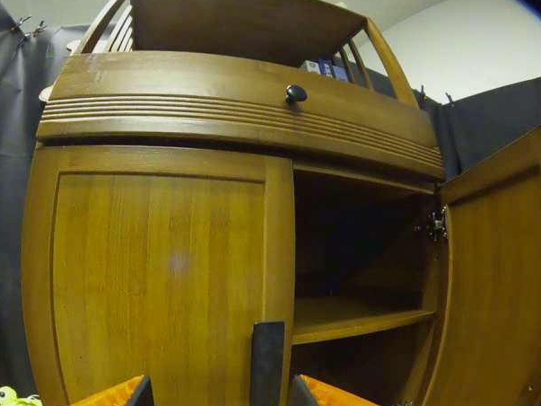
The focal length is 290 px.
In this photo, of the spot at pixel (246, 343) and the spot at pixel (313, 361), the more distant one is the spot at pixel (313, 361).
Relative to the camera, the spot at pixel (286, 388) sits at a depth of 23.8 cm.
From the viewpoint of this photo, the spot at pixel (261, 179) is 29.2 cm away.
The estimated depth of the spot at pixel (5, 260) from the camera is 43.4 cm.
